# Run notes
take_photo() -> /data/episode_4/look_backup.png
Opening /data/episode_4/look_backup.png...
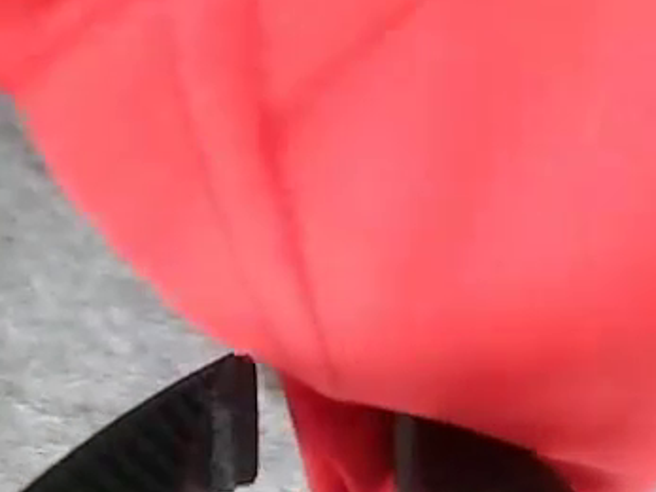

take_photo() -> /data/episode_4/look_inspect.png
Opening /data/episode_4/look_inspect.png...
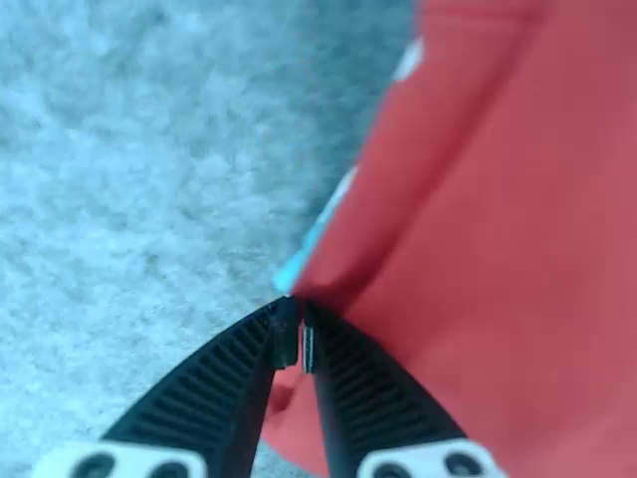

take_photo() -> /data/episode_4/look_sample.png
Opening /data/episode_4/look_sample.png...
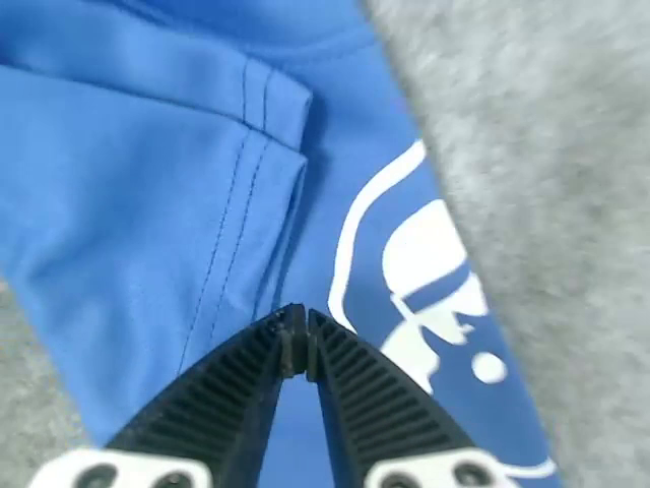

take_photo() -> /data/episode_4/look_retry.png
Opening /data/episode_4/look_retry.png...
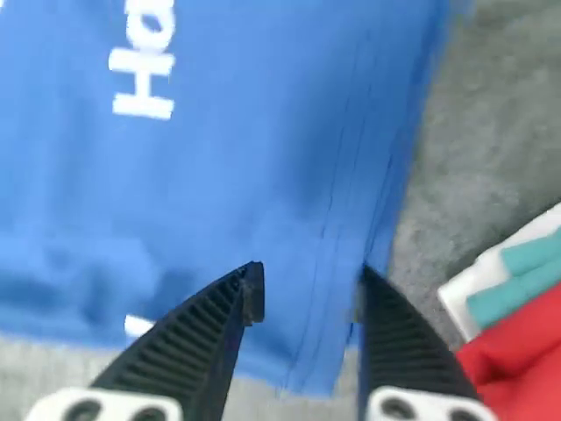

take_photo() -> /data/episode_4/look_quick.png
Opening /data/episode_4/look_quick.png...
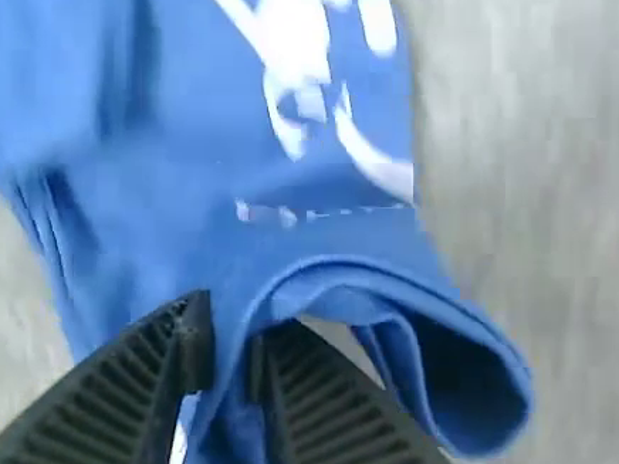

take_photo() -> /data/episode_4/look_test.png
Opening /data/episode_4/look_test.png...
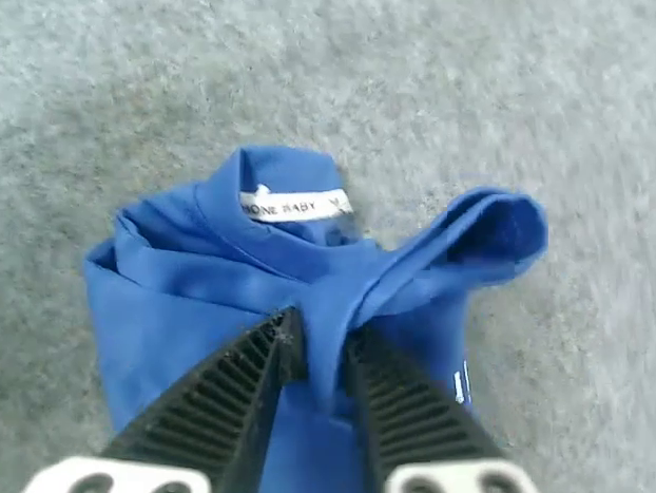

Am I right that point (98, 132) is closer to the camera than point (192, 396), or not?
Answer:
No.
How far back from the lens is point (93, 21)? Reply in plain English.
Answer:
Relative to the camera, point (93, 21) sits at a depth of 7.6 inches.
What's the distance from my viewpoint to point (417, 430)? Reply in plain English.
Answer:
The depth of point (417, 430) is 3.4 inches.
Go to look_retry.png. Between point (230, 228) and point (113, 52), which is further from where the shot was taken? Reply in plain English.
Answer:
Of point (113, 52) and point (230, 228), the camera is farther from point (230, 228).
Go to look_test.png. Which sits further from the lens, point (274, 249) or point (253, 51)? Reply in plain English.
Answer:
In terms of distance to the camera, between point (253, 51) and point (274, 249) the larger belongs to point (253, 51).
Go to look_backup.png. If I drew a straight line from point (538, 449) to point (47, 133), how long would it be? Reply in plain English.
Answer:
A string stretched from point (538, 449) to point (47, 133) would measure 2.8 inches.
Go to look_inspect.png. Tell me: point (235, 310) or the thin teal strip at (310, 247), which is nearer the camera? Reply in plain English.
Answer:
Of the thin teal strip at (310, 247) and point (235, 310), the one nearer the lens is the thin teal strip at (310, 247).
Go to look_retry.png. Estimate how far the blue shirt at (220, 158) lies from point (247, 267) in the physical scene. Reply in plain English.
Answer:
The direct distance between point (247, 267) and the blue shirt at (220, 158) works out to 1.7 inches.
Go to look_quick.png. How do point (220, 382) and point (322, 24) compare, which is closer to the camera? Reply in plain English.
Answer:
Of point (322, 24) and point (220, 382), the one nearer the lens is point (220, 382).
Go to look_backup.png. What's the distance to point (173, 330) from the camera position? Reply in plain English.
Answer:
Point (173, 330) lies at roughly 4.9 inches from the camera.
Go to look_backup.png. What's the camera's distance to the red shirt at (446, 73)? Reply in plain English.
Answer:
The camera sees the red shirt at (446, 73) at a depth of 3.2 inches.
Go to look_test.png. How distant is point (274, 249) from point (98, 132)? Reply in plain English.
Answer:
Between point (98, 132) and point (274, 249), the distance is 3.5 inches.
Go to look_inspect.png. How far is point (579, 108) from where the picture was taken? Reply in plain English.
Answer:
Point (579, 108) lies at roughly 4.5 inches from the camera.
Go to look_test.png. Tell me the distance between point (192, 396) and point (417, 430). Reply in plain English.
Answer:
From point (192, 396) to point (417, 430) it is 1.7 inches.
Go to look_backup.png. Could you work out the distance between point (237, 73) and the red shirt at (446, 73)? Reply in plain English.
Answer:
Taking depth into account, point (237, 73) and the red shirt at (446, 73) are 0.8 inches apart.
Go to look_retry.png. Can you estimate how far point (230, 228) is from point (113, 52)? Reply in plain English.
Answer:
The Euclidean distance from point (113, 52) to point (230, 228) measures 2.9 inches.
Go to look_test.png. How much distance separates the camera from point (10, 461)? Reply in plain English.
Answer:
Point (10, 461) has a depth from the camera of 7.2 inches.
